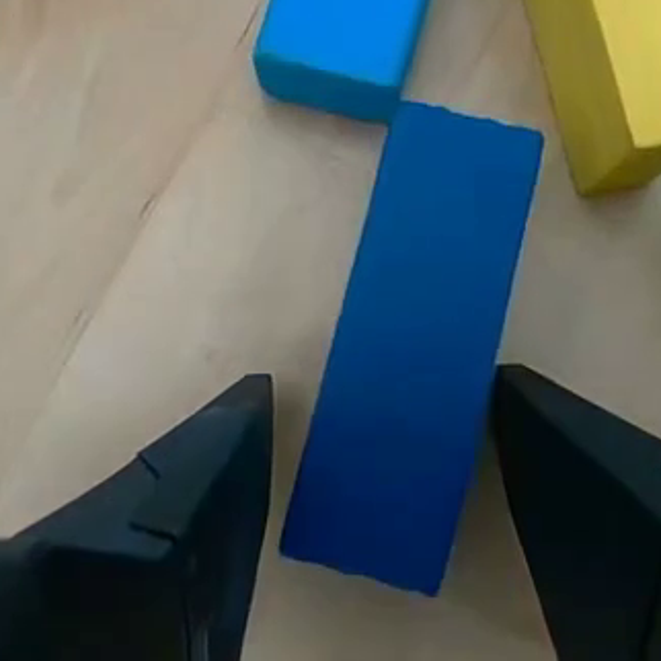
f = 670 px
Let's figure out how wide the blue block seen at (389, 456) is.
2.4 cm

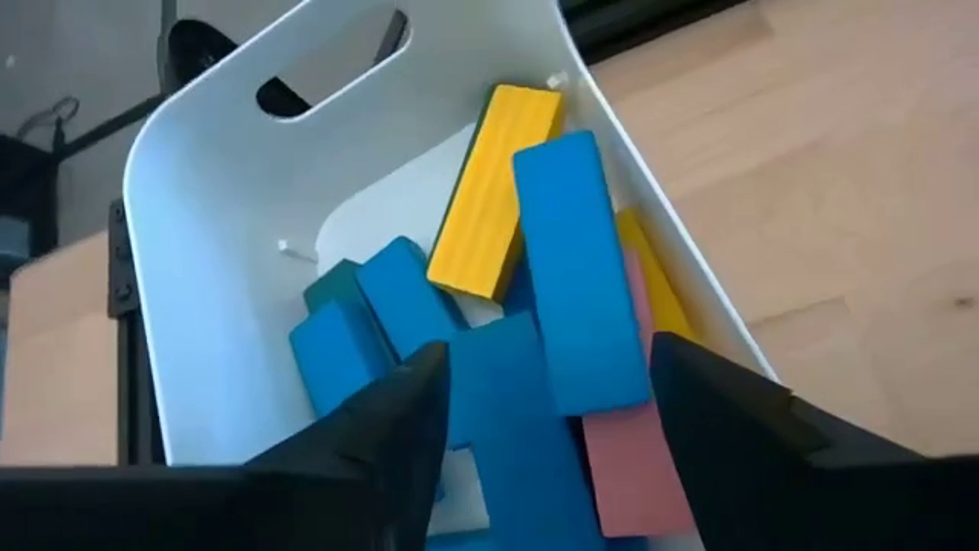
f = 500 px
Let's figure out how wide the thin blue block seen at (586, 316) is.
2.5 cm

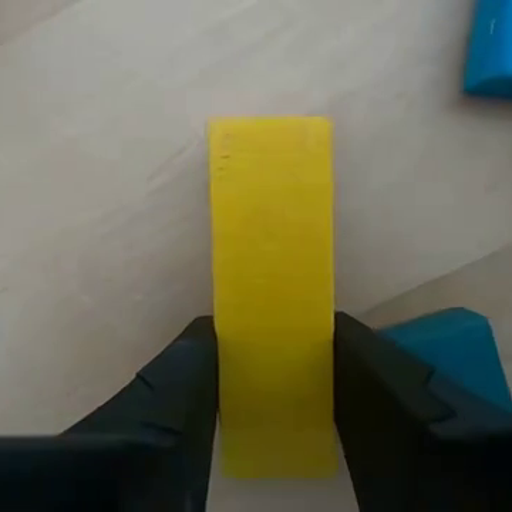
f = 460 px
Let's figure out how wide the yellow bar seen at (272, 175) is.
2.3 cm

